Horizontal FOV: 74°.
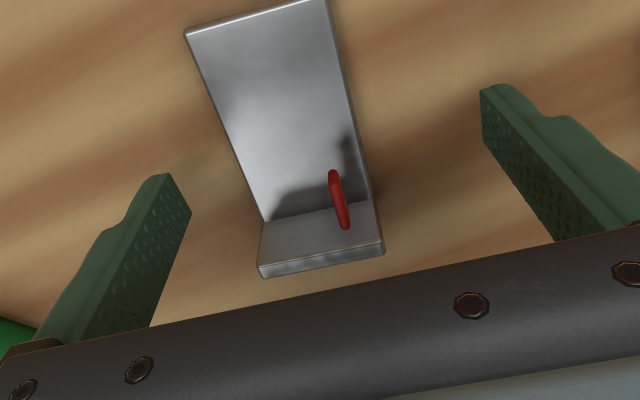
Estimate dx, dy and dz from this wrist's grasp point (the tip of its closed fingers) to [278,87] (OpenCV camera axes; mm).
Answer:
(-16, -24, -2)

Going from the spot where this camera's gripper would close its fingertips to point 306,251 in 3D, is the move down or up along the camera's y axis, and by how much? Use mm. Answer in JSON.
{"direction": "down", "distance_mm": 35}

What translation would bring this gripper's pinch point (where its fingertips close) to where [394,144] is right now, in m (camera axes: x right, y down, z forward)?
(0.029, -0.007, 0.018)

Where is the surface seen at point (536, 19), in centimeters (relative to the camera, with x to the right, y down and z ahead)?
(7.3, -6.1, 14.4)

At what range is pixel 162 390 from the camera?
61 mm

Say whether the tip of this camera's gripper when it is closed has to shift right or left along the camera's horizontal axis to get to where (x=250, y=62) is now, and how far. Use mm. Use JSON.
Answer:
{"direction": "left", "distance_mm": 25}

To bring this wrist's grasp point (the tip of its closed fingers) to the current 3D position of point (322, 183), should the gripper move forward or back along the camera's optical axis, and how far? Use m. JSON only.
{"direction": "forward", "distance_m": 0.021}

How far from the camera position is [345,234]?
0.531 feet

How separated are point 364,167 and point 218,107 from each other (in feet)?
0.198

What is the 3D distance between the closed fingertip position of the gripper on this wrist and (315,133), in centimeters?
1.3

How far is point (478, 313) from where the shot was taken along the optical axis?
0.056 m

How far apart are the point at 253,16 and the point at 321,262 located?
0.089 metres

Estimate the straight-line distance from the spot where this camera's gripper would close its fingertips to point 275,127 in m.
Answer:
0.022

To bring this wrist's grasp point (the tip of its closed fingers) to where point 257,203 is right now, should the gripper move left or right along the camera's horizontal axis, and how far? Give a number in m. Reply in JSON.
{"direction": "left", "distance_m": 0.027}

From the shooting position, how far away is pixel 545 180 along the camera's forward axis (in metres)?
0.101

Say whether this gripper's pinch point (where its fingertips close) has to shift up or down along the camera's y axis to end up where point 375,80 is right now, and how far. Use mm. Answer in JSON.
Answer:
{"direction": "up", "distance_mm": 28}

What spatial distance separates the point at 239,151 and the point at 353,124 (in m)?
0.045

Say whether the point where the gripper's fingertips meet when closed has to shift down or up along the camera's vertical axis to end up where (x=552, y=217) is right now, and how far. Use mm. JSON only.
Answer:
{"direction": "down", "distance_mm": 20}

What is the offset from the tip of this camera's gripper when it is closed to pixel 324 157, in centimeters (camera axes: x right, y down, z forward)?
(0.1, -0.1, 1.4)

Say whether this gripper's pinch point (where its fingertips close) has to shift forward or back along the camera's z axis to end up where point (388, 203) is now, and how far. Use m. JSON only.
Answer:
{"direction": "forward", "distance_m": 0.035}
